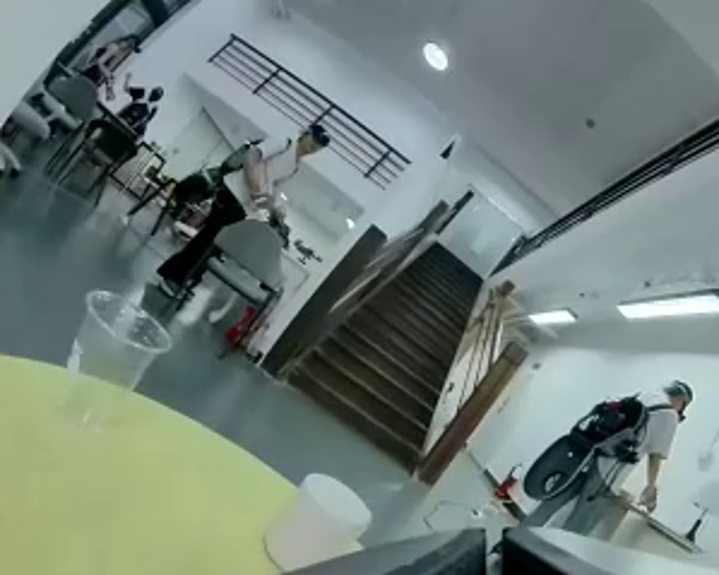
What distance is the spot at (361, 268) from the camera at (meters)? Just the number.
2.74
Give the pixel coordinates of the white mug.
(321, 513)
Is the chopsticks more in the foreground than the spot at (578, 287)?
chopsticks not visible
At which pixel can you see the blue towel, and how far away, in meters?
not in the image
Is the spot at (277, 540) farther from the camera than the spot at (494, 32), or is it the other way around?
spot at (494, 32)
